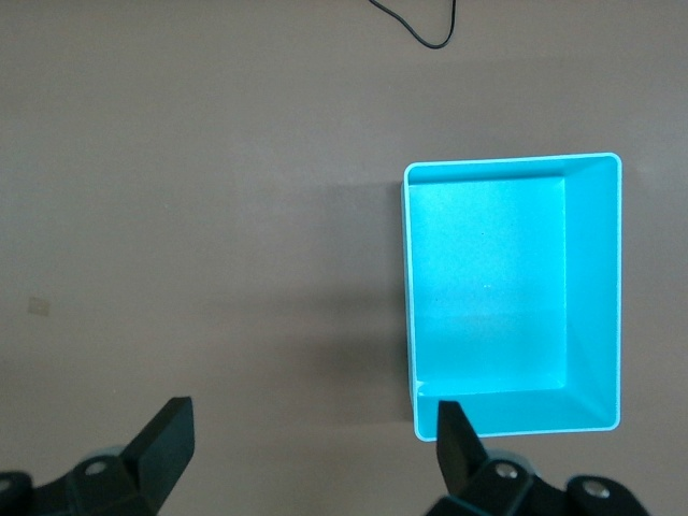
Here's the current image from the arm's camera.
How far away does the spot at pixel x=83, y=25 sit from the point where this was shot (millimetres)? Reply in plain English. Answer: In this image, the depth of the spot at pixel x=83, y=25 is roughly 542mm.
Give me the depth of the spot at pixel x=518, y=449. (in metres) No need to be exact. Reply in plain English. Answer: The camera is separated from the spot at pixel x=518, y=449 by 0.59m.
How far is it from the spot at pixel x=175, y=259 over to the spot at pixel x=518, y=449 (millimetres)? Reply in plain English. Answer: The vector from the spot at pixel x=175, y=259 to the spot at pixel x=518, y=449 has a length of 552mm.
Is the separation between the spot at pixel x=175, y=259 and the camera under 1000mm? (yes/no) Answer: yes
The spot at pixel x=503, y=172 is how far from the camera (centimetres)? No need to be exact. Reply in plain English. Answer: Measured from the camera, the spot at pixel x=503, y=172 is 52cm away.
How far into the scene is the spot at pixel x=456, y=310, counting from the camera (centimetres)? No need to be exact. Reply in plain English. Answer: The spot at pixel x=456, y=310 lies at roughly 57cm from the camera.
